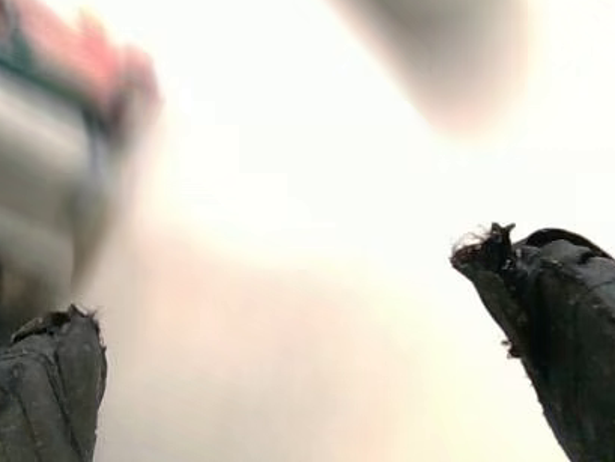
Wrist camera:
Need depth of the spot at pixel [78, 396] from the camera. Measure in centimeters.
8.8 cm.
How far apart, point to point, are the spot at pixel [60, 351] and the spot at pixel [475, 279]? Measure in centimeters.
It's about 6.5 cm.
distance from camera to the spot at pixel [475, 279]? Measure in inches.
I'd say 4.0 in.
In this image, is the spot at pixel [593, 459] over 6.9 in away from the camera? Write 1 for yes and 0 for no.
0
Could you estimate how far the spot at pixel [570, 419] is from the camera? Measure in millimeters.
I'd say 86 mm.
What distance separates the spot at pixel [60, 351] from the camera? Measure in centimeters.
Its depth is about 8.3 cm.
